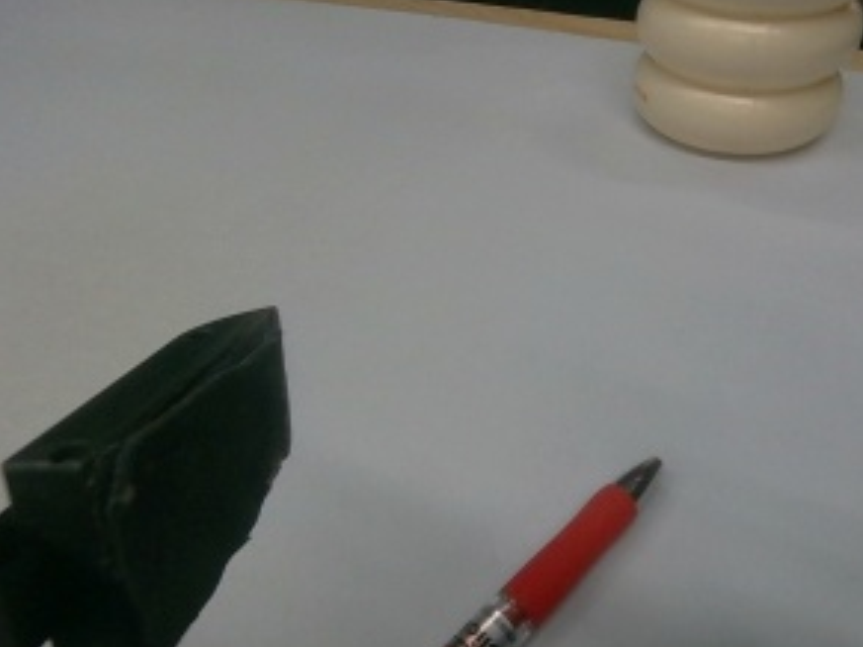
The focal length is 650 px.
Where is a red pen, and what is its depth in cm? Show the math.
Location: (514, 615)
Opposite edges: (541, 549), (575, 583)
Apparent span = √((575 - 541)² + (583 - 549)²) = 48 px
Actual span ≈ 1.1 cm
Depth = focal length · actual span / apparent span = 650 · 1.1 / 48 = 14.9 cm
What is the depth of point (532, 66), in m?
0.401
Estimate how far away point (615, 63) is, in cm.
40.2
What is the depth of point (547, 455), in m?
0.186
